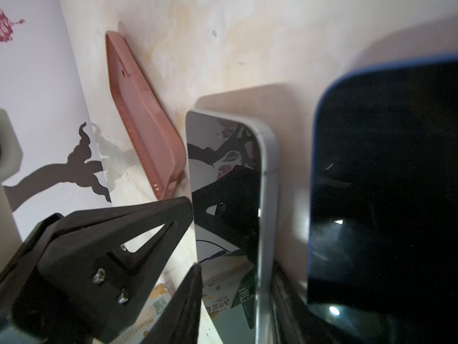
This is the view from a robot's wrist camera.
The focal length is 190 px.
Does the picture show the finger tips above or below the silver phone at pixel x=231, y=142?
below
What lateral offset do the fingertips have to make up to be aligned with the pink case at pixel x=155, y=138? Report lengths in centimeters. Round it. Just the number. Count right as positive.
-8
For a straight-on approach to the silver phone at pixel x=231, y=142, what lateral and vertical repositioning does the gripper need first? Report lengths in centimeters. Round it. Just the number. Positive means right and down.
0, -6
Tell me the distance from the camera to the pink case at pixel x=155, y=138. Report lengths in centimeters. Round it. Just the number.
18
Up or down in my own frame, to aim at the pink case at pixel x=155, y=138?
up
